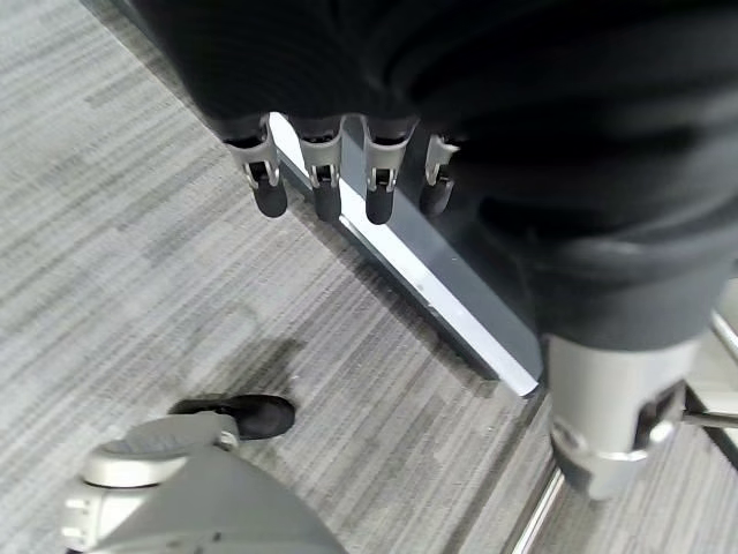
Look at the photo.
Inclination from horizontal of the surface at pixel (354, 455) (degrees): 0
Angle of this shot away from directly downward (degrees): 24
